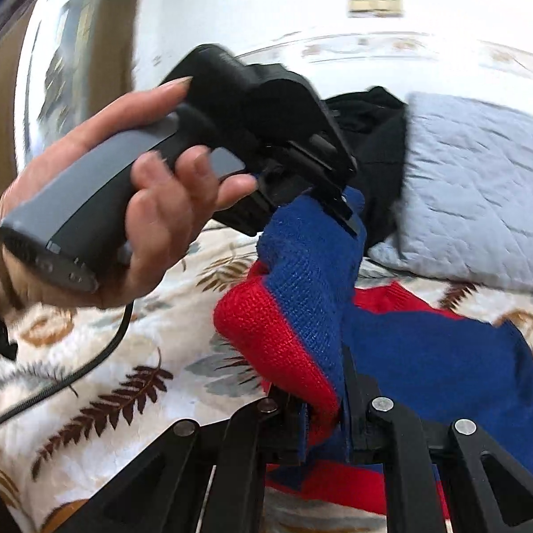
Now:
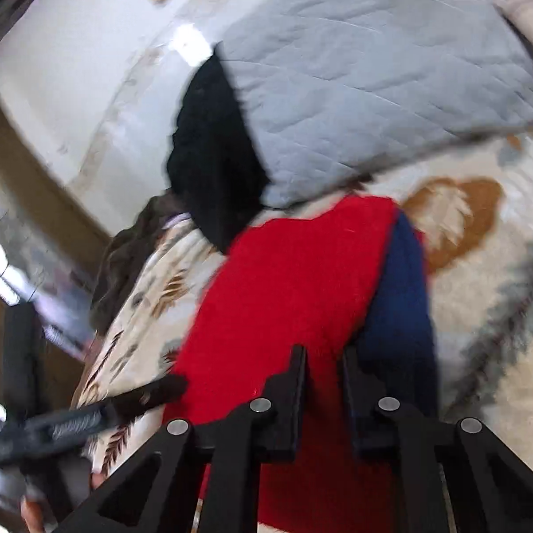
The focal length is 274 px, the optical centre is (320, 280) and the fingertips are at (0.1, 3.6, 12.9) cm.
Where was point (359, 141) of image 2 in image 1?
[485, 257]
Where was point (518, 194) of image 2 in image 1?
out of view
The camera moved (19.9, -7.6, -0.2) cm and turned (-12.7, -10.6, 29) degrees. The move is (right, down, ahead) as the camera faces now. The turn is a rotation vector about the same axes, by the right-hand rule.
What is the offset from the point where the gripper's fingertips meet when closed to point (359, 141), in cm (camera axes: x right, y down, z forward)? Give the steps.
In image 1: (485, 257)
Lens distortion: too large to triangulate
Estimated depth ~ 28.6 cm
Right of the camera ~ 4.6 cm
Down from the camera ~ -16.1 cm
From the fingertips = (right, down, depth) - fingertips = (4.6, -16.1, 28.6) - (0.1, 3.6, 12.9) = (4.5, -19.7, 15.7) cm
Would closing now pinch that exact spot? no
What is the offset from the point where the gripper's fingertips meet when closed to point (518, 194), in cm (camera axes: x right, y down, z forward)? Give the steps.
In image 1: out of view, so can't triangulate
Estimated depth ~ 17.6 cm
Right of the camera ~ 16.6 cm
Down from the camera ~ -7.1 cm
From the fingertips = (right, down, depth) - fingertips = (16.6, -7.1, 17.6) - (0.1, 3.6, 12.9) = (16.5, -10.7, 4.7) cm
Would closing now pinch that exact spot? no
